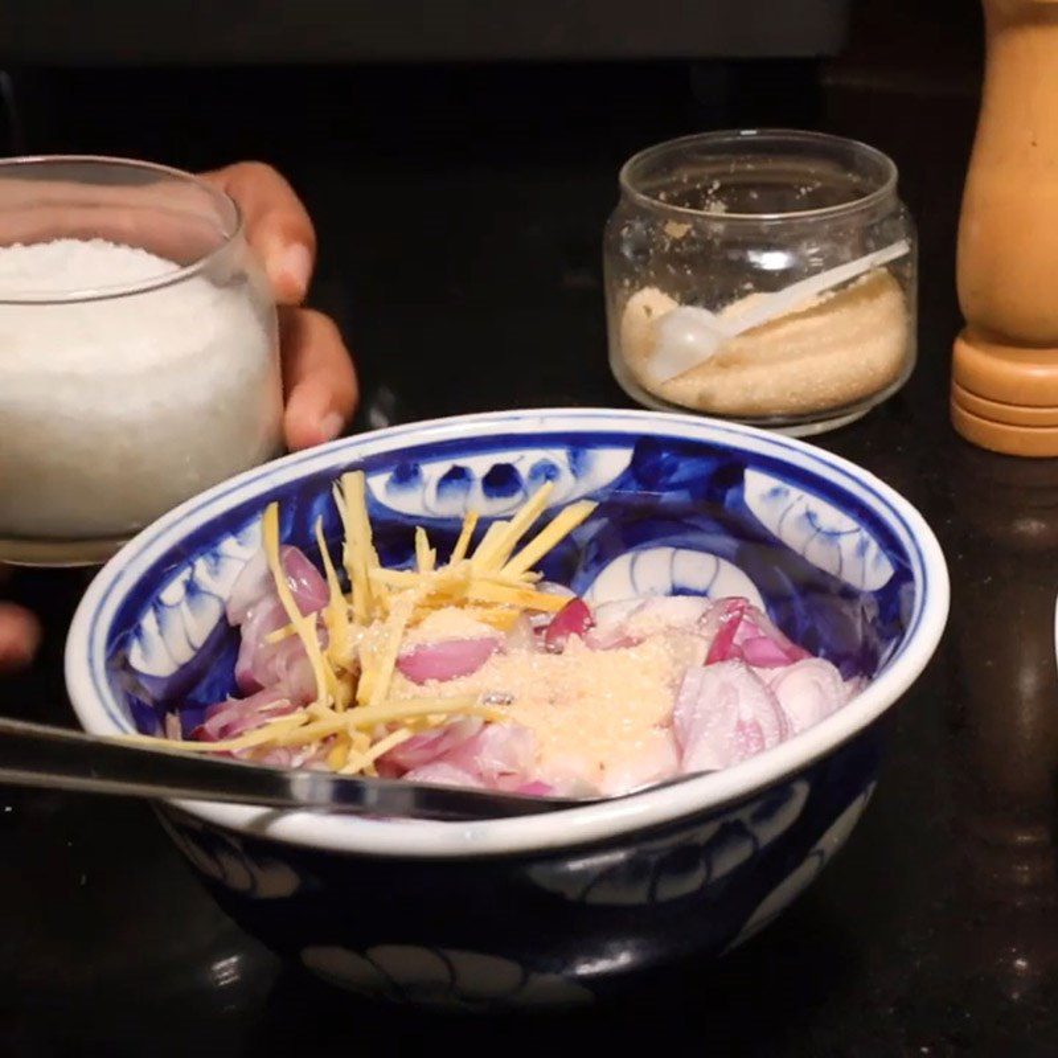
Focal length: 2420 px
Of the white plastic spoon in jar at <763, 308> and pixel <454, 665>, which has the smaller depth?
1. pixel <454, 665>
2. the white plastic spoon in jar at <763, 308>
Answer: 1
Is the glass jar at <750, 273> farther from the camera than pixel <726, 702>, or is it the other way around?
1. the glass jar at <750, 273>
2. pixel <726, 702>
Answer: 1
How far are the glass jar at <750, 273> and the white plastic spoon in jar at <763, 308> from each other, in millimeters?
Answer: 14 millimeters.
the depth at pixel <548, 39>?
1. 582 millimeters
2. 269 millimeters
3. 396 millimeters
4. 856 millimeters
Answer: 4
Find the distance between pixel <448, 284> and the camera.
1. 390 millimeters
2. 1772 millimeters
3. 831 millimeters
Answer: 3
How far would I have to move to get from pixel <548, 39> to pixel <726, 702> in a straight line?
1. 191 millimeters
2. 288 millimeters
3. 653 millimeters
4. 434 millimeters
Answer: 4
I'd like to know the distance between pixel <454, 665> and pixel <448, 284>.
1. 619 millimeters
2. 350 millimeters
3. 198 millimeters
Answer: 2
